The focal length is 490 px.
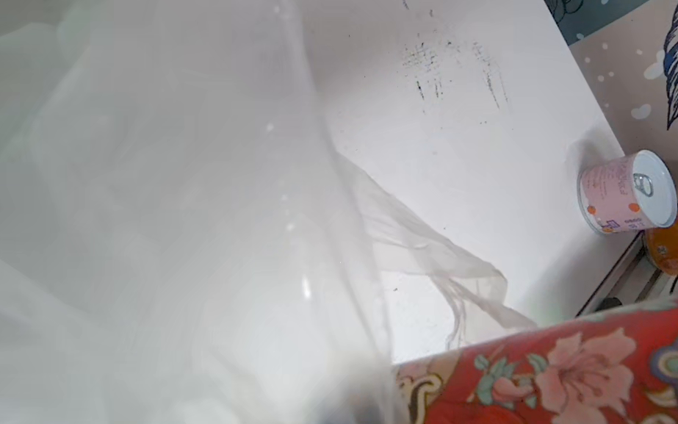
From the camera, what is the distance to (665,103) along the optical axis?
587mm

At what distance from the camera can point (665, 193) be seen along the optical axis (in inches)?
20.21

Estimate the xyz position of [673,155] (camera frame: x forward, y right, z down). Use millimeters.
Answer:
(608, 418, -68)

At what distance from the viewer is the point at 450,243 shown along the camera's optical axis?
43.9cm

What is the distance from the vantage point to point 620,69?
60.9cm

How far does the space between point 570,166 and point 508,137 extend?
94 mm

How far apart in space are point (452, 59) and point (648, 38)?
271mm

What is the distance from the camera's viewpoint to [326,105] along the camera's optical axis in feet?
1.320

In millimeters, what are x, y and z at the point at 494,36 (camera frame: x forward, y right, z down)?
(523, 171, -182)

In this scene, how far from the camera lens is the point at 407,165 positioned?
43.2 cm

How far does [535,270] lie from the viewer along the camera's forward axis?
486mm

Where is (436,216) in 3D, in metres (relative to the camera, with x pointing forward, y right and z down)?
(0.439, 0.086, 0.001)

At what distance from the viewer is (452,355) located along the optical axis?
0.142 m

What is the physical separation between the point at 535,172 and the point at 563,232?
0.064 m

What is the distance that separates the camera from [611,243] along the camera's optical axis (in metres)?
0.553

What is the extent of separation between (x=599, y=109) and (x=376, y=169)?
0.348m
